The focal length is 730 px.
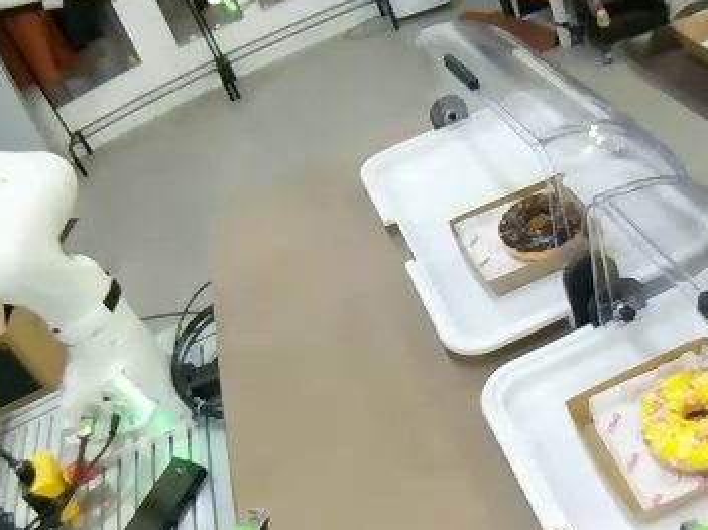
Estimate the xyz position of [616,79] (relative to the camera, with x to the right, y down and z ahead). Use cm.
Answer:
(107.9, -79.7, 286.6)

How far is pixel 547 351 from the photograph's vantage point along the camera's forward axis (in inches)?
25.22

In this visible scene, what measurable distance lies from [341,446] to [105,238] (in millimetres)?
2893

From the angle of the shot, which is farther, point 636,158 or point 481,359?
point 481,359

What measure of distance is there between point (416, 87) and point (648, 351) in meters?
2.881

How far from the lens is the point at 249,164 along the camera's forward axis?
10.899 ft

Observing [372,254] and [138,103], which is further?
[138,103]

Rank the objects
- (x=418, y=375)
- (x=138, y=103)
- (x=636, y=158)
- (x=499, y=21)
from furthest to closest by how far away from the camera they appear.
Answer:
(x=138, y=103) > (x=499, y=21) > (x=418, y=375) > (x=636, y=158)

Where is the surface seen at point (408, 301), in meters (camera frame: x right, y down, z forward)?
(0.060, 0.040, 0.813)

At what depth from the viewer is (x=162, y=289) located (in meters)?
2.747

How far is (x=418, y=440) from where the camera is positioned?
657 mm

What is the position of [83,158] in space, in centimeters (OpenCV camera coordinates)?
(-171.1, -69.1, 438.6)

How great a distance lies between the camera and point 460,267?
2.654 feet

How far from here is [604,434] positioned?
567mm

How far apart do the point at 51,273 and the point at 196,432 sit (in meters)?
0.300

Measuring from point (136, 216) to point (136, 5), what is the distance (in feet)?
4.801

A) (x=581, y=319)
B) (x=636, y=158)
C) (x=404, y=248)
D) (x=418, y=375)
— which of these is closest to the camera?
(x=636, y=158)

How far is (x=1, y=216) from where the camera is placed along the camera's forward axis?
848mm

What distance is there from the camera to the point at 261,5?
4.119m

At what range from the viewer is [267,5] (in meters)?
4.128

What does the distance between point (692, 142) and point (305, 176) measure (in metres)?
1.788

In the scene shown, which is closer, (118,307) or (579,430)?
(579,430)

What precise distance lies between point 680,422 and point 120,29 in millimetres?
4195
